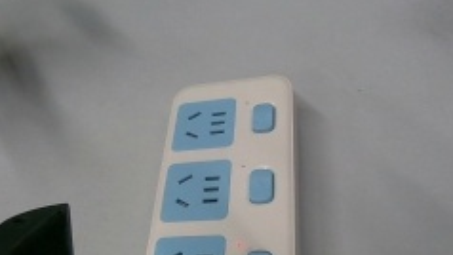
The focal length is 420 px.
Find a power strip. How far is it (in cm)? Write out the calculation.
Position in the image: (221, 235)
Edge pixels: (149, 245), (295, 245)
Size in pixels = 295 − 149 = 146 px
True size ≈ 6.9 cm
Distance = focal length × true size / size in pixels = 420 × 6.9 / 146 = 19.8 cm
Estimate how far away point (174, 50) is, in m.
0.316
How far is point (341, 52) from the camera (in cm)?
27.3
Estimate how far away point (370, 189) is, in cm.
21.8
